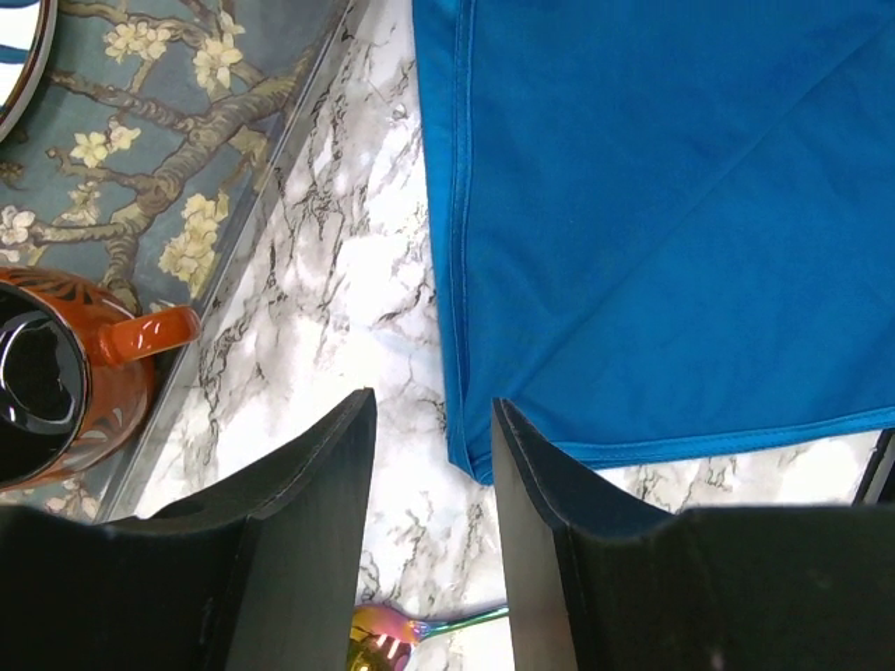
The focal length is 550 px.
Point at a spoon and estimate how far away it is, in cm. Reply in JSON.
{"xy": [383, 642], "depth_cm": 23.3}
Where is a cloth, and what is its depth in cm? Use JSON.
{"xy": [663, 175], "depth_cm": 25.2}
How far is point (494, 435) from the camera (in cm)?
12.8
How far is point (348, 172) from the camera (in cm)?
24.8
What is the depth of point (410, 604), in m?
0.252
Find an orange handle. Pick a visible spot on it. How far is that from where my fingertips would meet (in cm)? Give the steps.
Where the fingertips would meet: at (427, 411), depth ≈ 14.9 cm
Orange handle: at (129, 341), depth ≈ 18.5 cm
Forward = object depth − fingertip depth = 18.5 − 14.9 = 3.6 cm
Right of the fingertips ≈ -10.3 cm
Down from the fingertips ≈ -1.9 cm
Total distance = √(forward² + right² + down²) = √(3.6² + (-10.3)² + (-1.9)²) = 11.1 cm
